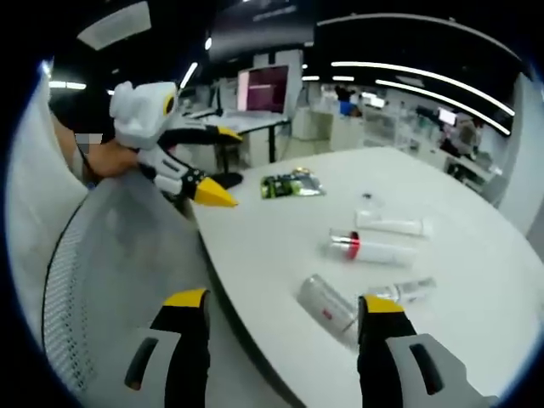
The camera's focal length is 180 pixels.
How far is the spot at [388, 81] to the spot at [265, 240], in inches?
205.8 inches
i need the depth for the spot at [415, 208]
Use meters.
0.404 meters
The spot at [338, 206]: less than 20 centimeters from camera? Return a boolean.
False
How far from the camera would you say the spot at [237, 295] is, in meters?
0.223 meters
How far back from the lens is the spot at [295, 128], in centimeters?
358.7 centimeters
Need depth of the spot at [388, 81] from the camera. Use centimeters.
312.0 centimeters
